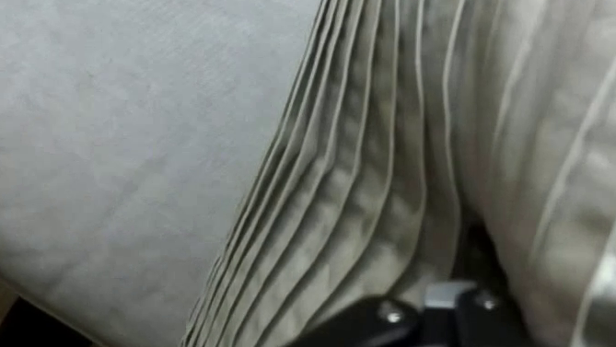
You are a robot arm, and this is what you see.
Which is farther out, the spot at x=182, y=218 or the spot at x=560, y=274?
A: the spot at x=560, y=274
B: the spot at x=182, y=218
B
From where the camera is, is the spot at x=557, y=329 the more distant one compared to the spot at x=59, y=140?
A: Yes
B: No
B
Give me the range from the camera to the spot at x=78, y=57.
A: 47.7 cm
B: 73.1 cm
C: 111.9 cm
A
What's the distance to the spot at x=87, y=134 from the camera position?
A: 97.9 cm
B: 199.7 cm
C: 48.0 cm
C
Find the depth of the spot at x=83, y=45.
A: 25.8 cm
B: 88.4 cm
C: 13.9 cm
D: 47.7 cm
D
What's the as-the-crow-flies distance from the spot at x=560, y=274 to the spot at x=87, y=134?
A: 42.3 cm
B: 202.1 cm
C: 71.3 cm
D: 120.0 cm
A
